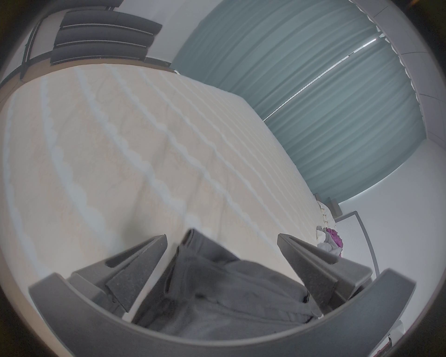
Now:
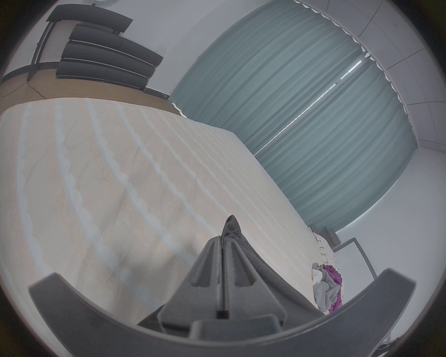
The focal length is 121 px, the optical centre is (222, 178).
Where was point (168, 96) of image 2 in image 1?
[170, 64]
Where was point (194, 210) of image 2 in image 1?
[223, 157]
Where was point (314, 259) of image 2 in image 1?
[318, 223]
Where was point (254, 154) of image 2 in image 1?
[264, 119]
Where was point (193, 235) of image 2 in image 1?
[226, 176]
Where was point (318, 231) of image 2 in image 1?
[322, 200]
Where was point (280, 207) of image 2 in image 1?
[289, 170]
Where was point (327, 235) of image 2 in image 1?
[330, 205]
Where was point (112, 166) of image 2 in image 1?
[150, 117]
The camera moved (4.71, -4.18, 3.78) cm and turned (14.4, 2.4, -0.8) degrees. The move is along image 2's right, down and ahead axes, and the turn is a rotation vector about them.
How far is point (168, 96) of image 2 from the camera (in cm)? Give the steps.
Same point in image 1: (170, 64)
Lens distortion: too large to triangulate
Depth ≈ 166.8 cm
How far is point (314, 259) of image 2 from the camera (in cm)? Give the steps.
Same point in image 1: (318, 223)
Lens distortion: too large to triangulate
Depth ≈ 61.2 cm
